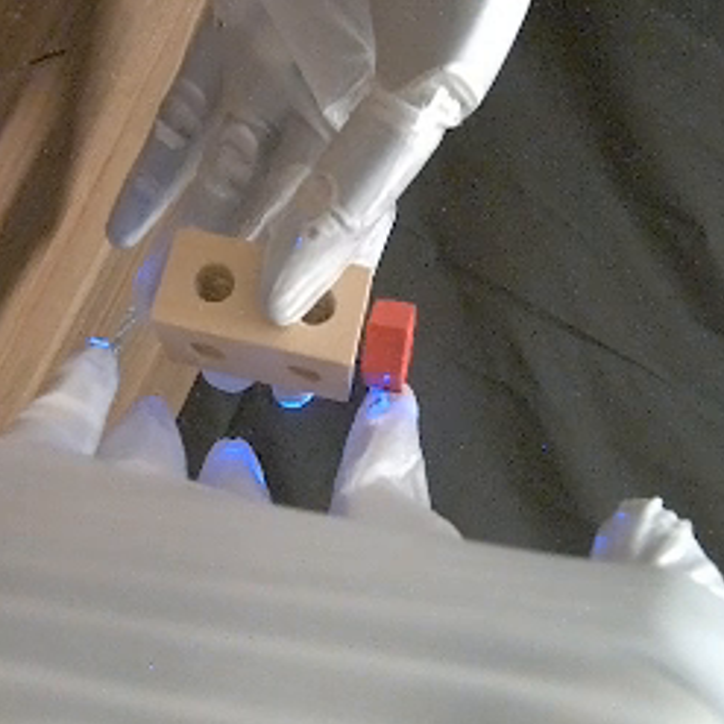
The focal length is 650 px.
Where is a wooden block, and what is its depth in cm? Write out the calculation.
Pixel: (215, 332)
Edge pixels: (160, 290), (360, 336)
Size in the image = √((360 − 160)² + (336 − 290)²) = 205 px
Actual size ≈ 5.7 cm
Distance = focal length × actual size ÷ size in the image = 650 × 5.7 ÷ 205 = 18.1 cm
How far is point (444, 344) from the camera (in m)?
0.711
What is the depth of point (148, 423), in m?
0.150
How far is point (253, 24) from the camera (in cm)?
21.2
